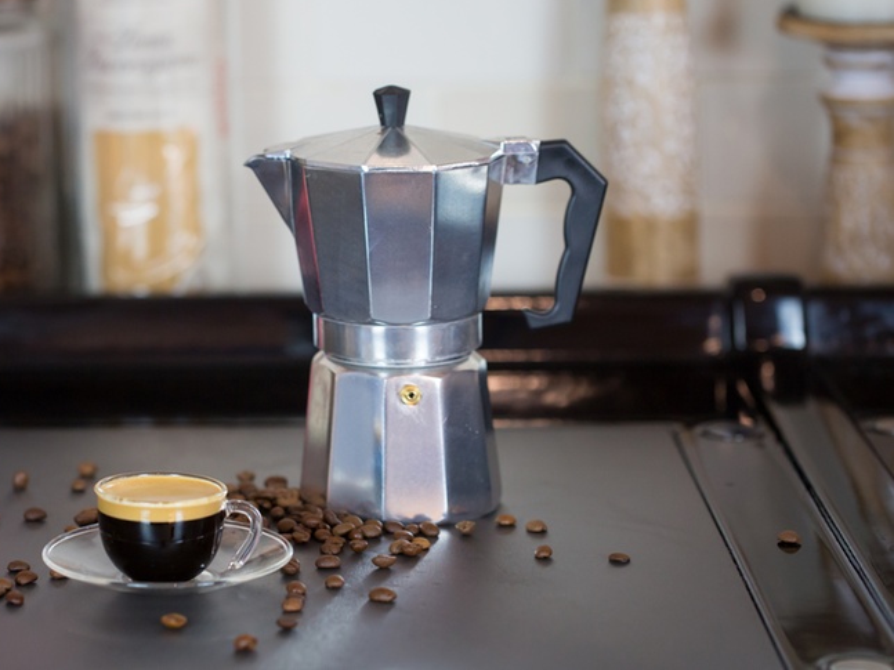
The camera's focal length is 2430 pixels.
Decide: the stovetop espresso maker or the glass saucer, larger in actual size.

The stovetop espresso maker.

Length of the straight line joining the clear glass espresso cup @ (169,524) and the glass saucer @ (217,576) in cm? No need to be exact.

~4 cm.

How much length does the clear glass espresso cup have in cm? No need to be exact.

~8 cm.

